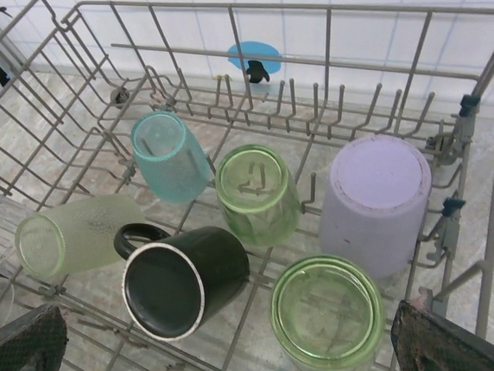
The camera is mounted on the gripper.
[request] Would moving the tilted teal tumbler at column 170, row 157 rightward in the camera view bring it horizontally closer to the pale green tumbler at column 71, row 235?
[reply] no
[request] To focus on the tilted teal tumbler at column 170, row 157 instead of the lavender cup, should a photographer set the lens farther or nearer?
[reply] farther
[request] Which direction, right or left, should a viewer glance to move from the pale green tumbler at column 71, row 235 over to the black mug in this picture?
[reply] right
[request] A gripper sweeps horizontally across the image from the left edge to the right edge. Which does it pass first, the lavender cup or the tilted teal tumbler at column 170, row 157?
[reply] the tilted teal tumbler
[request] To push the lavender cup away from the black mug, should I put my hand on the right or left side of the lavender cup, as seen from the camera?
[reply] left
